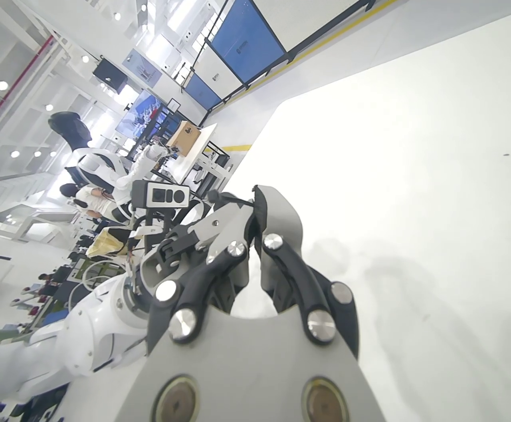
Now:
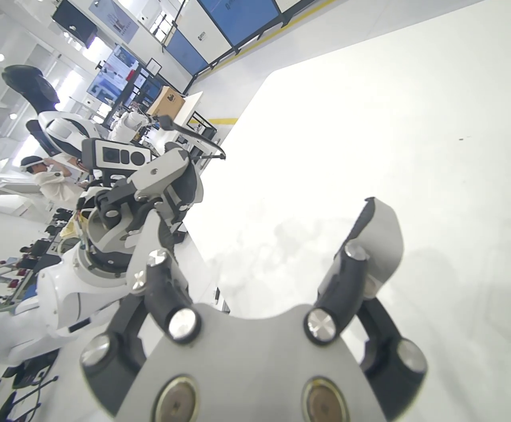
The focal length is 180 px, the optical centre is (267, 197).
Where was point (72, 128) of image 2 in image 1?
[101, 161]
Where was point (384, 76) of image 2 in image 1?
[399, 96]
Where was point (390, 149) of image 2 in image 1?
[419, 167]
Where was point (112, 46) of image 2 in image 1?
[139, 91]
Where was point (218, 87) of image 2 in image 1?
[230, 118]
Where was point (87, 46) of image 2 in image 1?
[118, 92]
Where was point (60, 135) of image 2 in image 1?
[89, 168]
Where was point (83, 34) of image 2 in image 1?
[116, 84]
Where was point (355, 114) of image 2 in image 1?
[373, 134]
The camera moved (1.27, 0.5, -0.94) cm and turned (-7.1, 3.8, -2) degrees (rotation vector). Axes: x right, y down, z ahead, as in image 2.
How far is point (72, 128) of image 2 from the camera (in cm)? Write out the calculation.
In image 1: (101, 161)
Lens distortion: small
Without the rotation = (101, 161) rotated by (7.1, -3.8, 2) degrees = (72, 127)
Shift in y = 127 - 128 = -1 px, too small to triangulate
Estimated depth: about 99.6 cm
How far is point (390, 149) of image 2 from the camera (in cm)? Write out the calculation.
In image 1: (419, 167)
Lens distortion: small
Without the rotation = (419, 167) rotated by (7.1, -3.8, 2) degrees = (404, 151)
Shift in x = 404 - 390 = 14 px
Pixels from centre = 404 - 267 = 137 px
Depth = (focal length * move right - pixels from centre * move ahead) / shift = (180 * 1.27 - 137 * (-0.94)) / 14 = (228.6 - (-128.78)) / 14 = 357.38 / 14 = 25.5 cm
